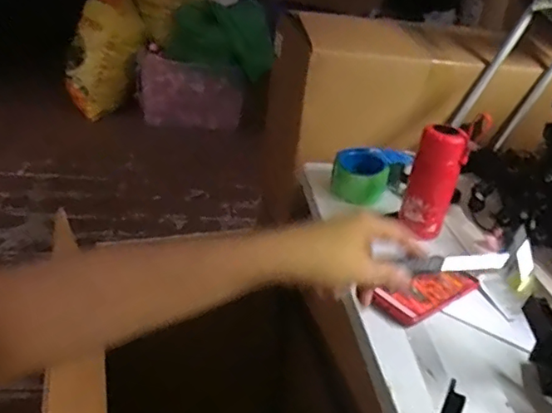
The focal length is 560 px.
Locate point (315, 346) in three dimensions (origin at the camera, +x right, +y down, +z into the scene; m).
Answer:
(0.077, 0.271, 1.076)

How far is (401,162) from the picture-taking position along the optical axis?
1008 mm

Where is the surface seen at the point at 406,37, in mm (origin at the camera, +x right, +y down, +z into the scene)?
(316, -410, 1350)

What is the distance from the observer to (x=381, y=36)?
1326mm

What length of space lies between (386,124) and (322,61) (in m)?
0.20

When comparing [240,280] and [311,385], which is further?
[311,385]

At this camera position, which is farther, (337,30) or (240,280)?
(337,30)

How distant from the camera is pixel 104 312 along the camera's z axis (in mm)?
380

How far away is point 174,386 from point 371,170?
21.43 inches

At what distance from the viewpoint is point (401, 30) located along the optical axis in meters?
1.35

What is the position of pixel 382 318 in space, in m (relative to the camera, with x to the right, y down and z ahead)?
(0.133, 0.140, 0.690)

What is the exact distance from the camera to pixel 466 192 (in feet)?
3.39

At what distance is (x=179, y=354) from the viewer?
1.07m

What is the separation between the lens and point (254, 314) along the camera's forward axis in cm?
110.5

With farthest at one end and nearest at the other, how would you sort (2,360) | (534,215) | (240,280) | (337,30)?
(337,30) → (534,215) → (240,280) → (2,360)

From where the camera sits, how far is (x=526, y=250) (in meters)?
0.53

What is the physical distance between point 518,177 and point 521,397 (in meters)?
0.54

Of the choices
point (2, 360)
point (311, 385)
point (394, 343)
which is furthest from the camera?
point (311, 385)

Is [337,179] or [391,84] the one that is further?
[391,84]

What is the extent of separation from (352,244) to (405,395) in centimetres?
24.7

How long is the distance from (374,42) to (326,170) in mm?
444

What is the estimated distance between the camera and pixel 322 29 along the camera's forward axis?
127.5cm

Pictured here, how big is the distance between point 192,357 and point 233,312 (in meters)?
0.12
